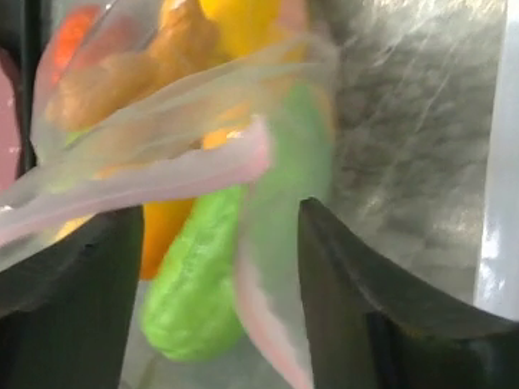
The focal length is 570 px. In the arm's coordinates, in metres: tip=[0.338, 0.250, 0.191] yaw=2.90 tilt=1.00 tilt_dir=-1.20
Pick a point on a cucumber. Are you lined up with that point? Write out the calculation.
Cucumber: at (189, 322)
Spot straight below the gripper: (467, 146)
Error right in the picture ≈ -0.067 m
Error up in the picture ≈ -0.069 m
Picture right, in the arm's axes = (cos(yaw), sin(yaw)) = (cos(2.90), sin(2.90)) = (-0.971, 0.239)
Picture up, in the arm's axes = (-sin(yaw), cos(yaw)) = (-0.239, -0.971)
Move = error right × picture right + error up × picture up = -0.067 × (-0.971, 0.239) + (-0.069) × (-0.239, -0.971) = (0.082, 0.051) m
New position = tip + move = (0.338, 0.250) + (0.082, 0.051) = (0.420, 0.301) m
Distance to move = √(0.082² + 0.051²) = 0.097 m
Lined up (within 0.02 m)? 0.097 ≥ 0.02, so no
